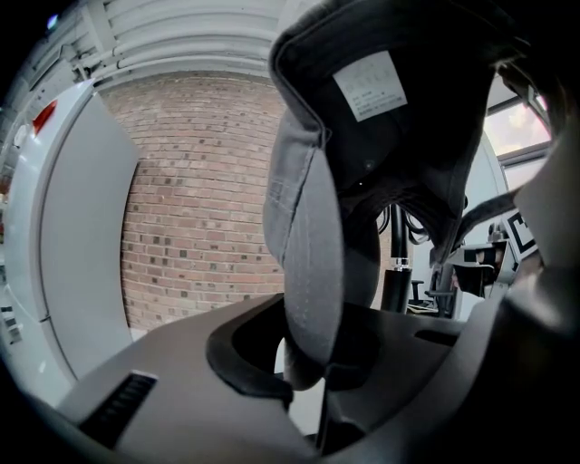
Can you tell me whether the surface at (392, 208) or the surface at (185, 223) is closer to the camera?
The surface at (392, 208)

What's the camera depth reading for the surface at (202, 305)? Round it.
64 centimetres

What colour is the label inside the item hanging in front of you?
The label is white.

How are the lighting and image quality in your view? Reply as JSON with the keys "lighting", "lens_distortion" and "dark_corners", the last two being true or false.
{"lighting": "bright background with dark shadows in the foreground", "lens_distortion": true, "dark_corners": true}

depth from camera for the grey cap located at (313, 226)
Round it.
7 centimetres

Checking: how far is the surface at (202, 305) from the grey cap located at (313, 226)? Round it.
87 centimetres

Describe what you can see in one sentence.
A grey cap with a label inside it is held up close to the camera, with a brick wall, a white appliance-like cabinet and an office-like area with a window in the background.

